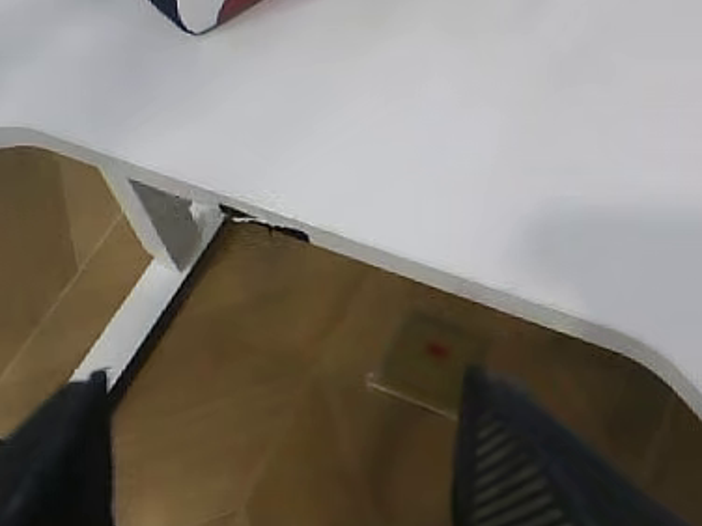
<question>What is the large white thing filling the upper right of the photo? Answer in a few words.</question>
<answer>A white tabletop</answer>
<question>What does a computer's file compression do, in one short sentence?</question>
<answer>It makes files smaller so they take up less storage space.</answer>
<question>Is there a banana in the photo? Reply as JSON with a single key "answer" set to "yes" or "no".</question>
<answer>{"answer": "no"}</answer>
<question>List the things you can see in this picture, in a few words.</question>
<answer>White table, table leg, brown floor, dark gripper fingers, part of a multicoloured object</answer>
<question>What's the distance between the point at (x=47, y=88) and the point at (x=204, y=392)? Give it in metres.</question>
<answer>0.850 m</answer>
